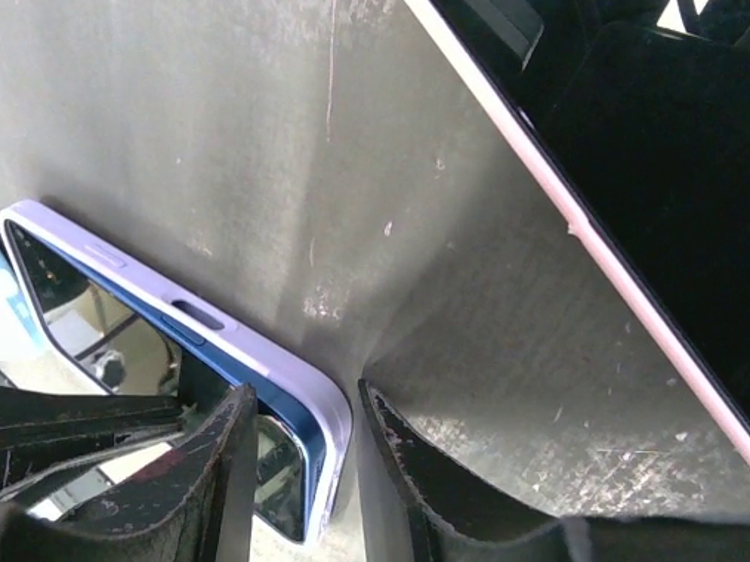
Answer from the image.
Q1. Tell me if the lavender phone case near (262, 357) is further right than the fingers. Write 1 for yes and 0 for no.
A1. 0

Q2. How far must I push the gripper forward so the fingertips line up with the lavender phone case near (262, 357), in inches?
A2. 0.5 in

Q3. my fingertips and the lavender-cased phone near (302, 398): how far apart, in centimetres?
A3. 0.3 cm

